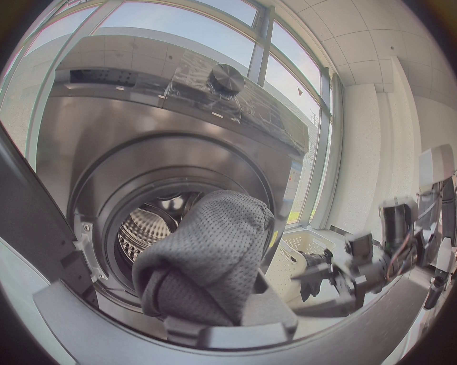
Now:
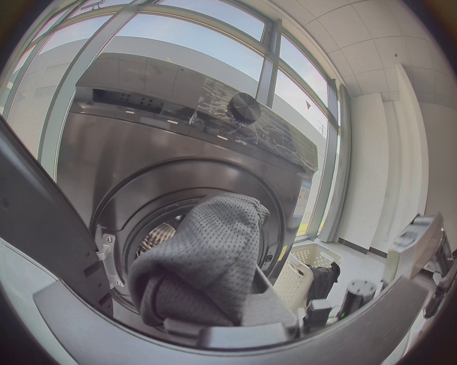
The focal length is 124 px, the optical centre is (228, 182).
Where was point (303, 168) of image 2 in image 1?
[293, 148]
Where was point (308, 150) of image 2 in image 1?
[298, 130]
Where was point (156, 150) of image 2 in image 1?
[131, 124]
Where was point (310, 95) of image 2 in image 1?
[303, 82]
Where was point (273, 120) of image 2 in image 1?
[259, 96]
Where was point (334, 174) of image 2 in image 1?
[325, 162]
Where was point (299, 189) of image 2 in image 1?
[289, 171]
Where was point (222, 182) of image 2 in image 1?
[204, 159]
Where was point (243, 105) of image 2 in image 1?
[225, 76]
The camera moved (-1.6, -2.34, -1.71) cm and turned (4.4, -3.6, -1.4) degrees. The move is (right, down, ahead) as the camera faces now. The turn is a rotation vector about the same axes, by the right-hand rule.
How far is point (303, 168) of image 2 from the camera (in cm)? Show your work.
Match in image 1: (293, 148)
Lens distortion: too large to triangulate
Estimated depth: about 31.3 cm
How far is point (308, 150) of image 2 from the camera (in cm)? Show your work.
Match in image 1: (298, 130)
Lens distortion: too large to triangulate
Estimated depth: about 31.9 cm
